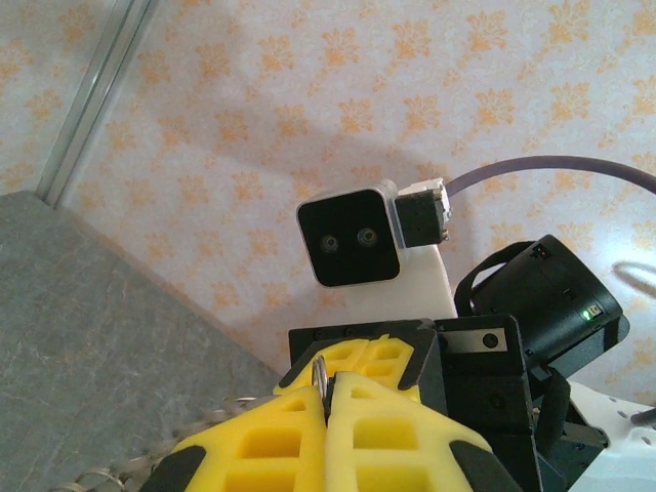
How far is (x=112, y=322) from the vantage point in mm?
555

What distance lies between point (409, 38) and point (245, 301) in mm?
481

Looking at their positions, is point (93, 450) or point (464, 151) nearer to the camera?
point (93, 450)

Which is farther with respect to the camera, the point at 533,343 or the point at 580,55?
the point at 580,55

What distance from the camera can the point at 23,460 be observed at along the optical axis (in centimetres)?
37.6

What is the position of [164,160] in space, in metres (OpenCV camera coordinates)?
(-0.254, -0.139, 0.644)

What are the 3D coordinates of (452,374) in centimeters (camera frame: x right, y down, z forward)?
(5.4, 5.3, 16.7)

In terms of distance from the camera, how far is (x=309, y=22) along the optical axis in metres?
0.543

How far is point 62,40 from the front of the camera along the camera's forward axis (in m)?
0.515

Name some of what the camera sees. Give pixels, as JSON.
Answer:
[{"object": "keyring", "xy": [321, 373]}, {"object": "loose chain", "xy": [195, 425]}]

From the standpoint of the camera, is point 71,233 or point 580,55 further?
point 71,233

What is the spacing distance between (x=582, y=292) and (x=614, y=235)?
0.462 meters

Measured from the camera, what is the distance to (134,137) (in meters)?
0.639

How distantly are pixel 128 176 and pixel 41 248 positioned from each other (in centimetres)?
17.0

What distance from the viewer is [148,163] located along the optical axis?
650mm

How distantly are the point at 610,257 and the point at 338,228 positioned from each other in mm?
574

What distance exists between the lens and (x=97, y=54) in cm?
57.6

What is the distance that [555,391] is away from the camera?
228 mm
